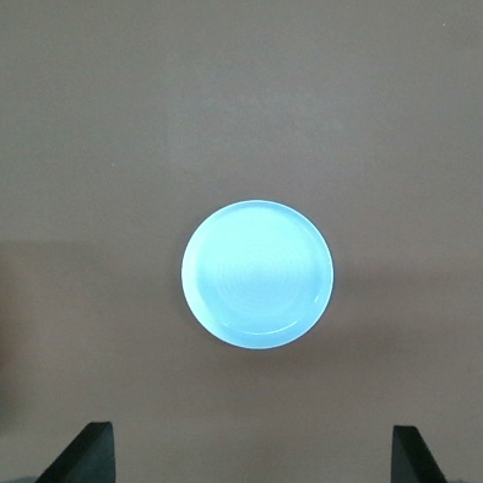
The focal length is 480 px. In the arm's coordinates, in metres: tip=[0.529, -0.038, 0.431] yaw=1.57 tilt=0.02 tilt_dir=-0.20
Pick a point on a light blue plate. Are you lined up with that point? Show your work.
Light blue plate: at (256, 262)
Where the gripper would land: (278, 266)
Offset right in the image ≈ -0.027 m
Offset up in the image ≈ 0.004 m
Image right, in the arm's axes = (cos(yaw), sin(yaw)) = (cos(1.57), sin(1.57)) = (0.001, 1.000)
Image up, in the arm's axes = (-sin(yaw), cos(yaw)) = (-1.000, 0.001)
Move = offset right × image right + offset up × image up = -0.027 × (0.001, 1.000) + 0.004 × (-1.000, 0.001) = (-0.004, -0.027) m
New position = tip + move = (0.529, -0.038) + (-0.004, -0.027) = (0.525, -0.065) m
Distance to move = √((-0.004)² + (-0.027)²) = 0.027 m
Lined up (within 0.02 m)? 0.027 ≥ 0.02, so no
